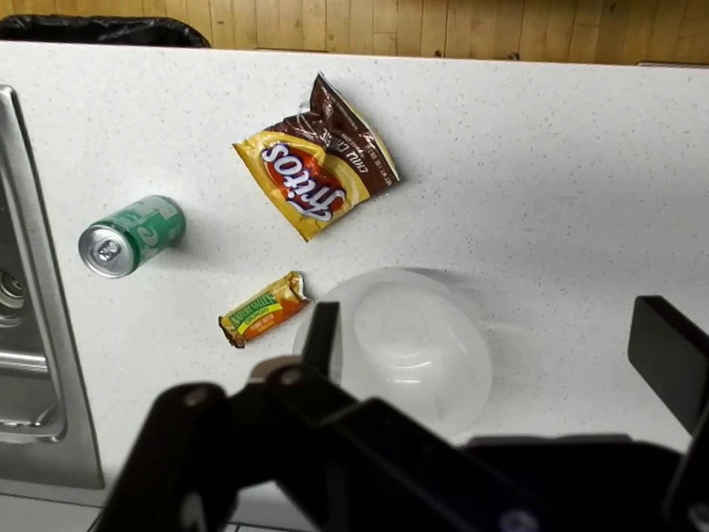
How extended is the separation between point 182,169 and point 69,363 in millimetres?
304

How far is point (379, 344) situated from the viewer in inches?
24.51

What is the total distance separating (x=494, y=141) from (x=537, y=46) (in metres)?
0.89

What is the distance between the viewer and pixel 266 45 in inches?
59.61

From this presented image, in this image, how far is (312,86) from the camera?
0.53m

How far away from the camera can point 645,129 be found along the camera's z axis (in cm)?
48.9

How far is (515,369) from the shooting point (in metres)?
0.61

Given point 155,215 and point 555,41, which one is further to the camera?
point 555,41

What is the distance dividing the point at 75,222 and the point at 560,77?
21.33 inches

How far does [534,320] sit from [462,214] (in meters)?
0.14

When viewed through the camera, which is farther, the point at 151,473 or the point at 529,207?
the point at 529,207

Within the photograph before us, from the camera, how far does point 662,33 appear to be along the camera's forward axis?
1190 millimetres

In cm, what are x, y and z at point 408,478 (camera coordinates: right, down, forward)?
(0.8, 3.1, 8.0)

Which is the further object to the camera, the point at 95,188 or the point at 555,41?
the point at 555,41

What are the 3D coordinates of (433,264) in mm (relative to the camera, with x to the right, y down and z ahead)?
(85, -1, 577)

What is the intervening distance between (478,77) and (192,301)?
401 mm

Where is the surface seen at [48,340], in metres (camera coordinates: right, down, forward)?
(-0.377, 0.092, 0.692)

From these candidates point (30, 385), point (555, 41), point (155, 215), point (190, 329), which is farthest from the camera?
point (555, 41)

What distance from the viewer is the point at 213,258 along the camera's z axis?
0.62 meters

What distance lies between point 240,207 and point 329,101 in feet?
0.53

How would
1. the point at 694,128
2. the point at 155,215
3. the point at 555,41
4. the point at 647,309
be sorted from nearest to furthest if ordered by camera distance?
the point at 647,309
the point at 694,128
the point at 155,215
the point at 555,41

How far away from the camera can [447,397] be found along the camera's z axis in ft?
1.94

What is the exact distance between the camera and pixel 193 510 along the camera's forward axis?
0.09 metres
